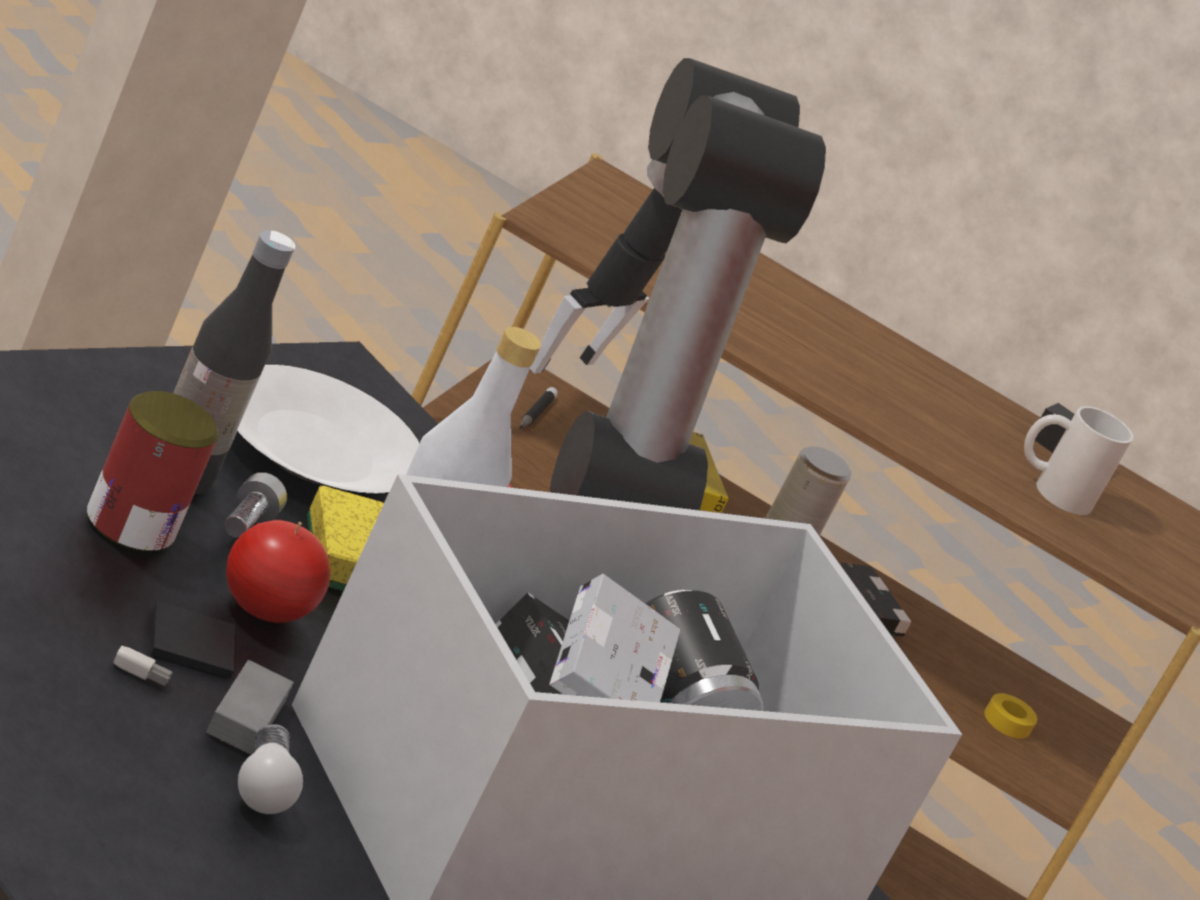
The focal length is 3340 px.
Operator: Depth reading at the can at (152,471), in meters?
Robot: 2.60 m
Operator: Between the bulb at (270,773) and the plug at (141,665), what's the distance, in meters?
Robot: 0.16 m
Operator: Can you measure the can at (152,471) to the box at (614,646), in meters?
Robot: 0.42 m
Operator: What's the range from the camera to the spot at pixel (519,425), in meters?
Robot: 3.91 m
